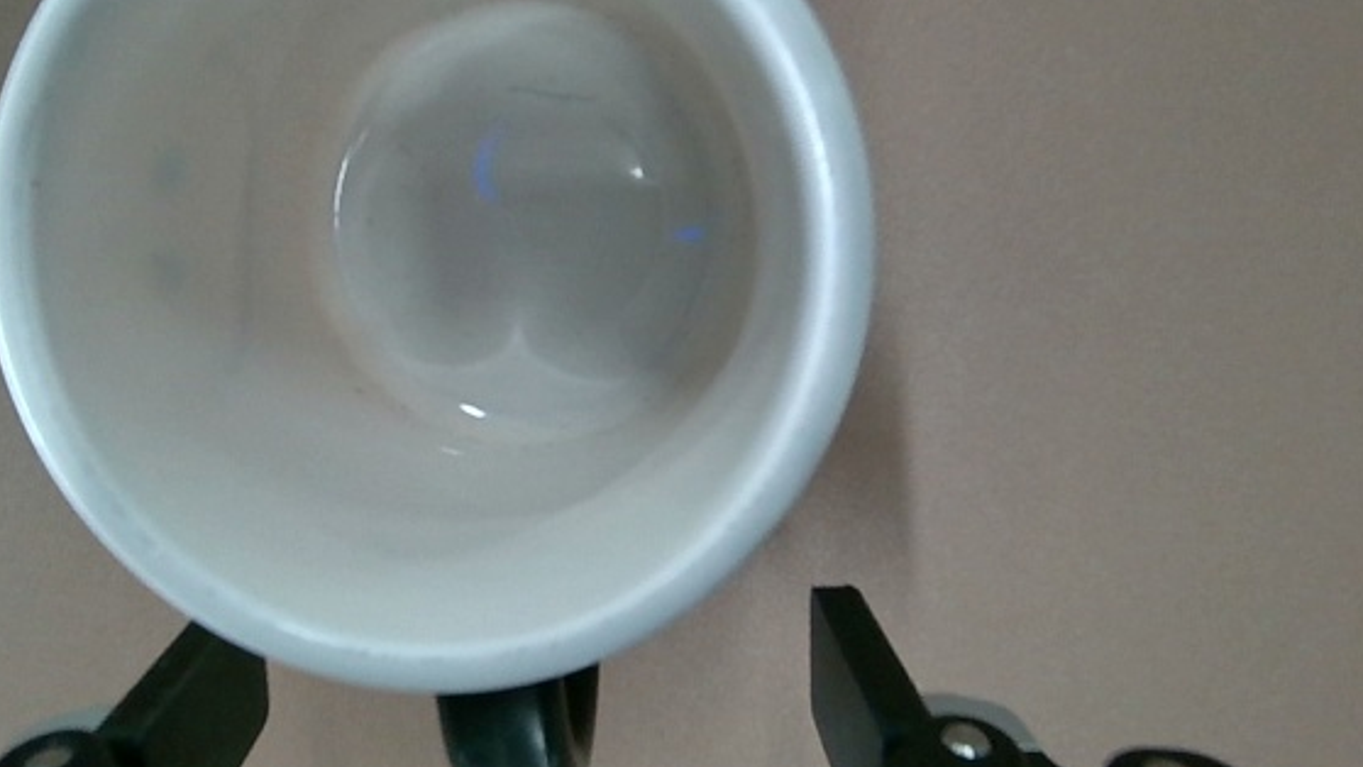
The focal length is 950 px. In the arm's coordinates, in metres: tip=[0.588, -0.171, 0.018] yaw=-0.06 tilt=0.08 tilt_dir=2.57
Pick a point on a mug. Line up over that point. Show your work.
Mug: pixel (426, 230)
Spot straight below the gripper: (539, 604)
Offset right in the picture ≈ -0.023 m
Offset up in the picture ≈ 0.064 m
Picture right, in the arm's axes = (cos(yaw), sin(yaw)) = (cos(-0.06), sin(-0.06)) = (0.998, -0.060)
Picture up, in the arm's axes = (-sin(yaw), cos(yaw)) = (0.060, 0.998)
Move = offset right × picture right + offset up × picture up = -0.023 × (0.998, -0.060) + 0.064 × (0.060, 0.998) = (-0.019, 0.065) m
New position = tip + move = (0.588, -0.171) + (-0.019, 0.065) = (0.569, -0.106) m
Length of the move = √((-0.019)² + 0.065²) = 0.068 m
Lined up before the move (within 0.02 m)? 0.068 ≥ 0.02, so no
